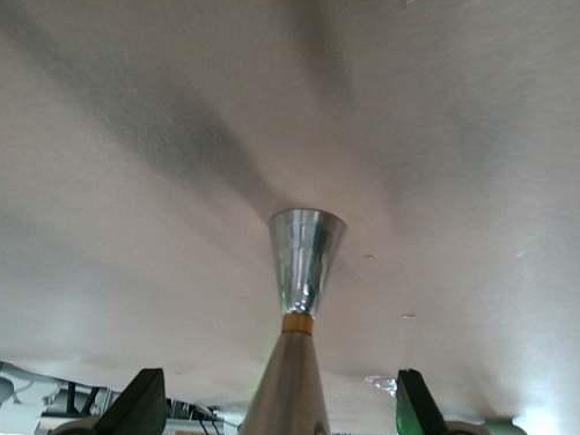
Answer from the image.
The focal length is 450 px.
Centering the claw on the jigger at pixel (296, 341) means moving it 0.5 cm to the right and 1.2 cm up.
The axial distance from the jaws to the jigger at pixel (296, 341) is 3.2 cm.
